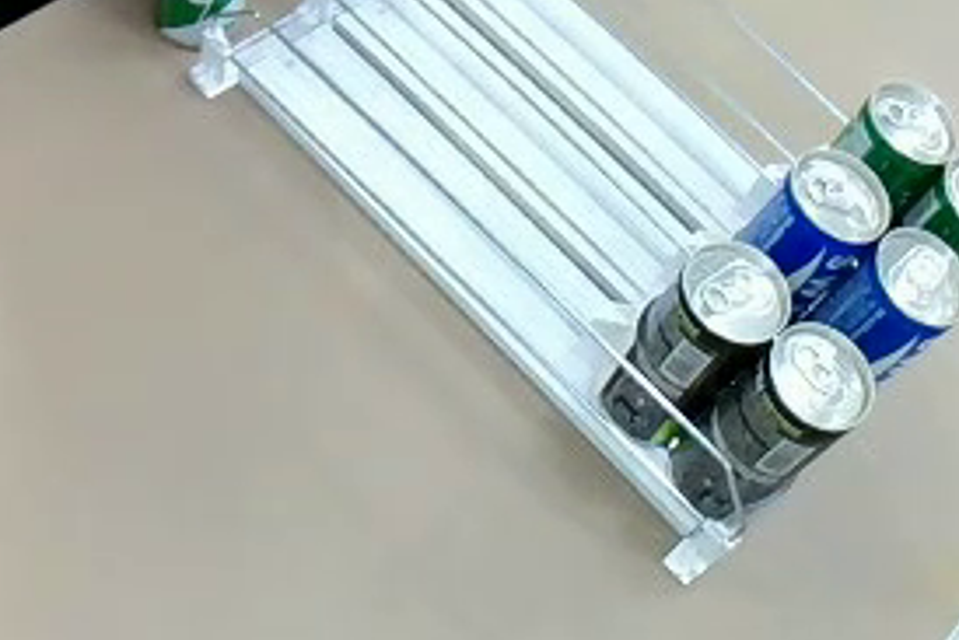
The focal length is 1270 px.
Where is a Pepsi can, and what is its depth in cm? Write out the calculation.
Position in the image: (904, 295)
Opposite edges: (863, 265), (937, 335)
Span in the image = sqrt((937 - 863)**2 + (335 - 265)**2) = 102 px
Actual span ~ 4.7 cm
Distance from the camera = focal length * actual span / span in the image = 1270 * 4.7 / 102 = 58.5 cm
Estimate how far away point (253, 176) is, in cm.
66.1
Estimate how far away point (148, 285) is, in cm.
62.0
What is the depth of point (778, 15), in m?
0.82
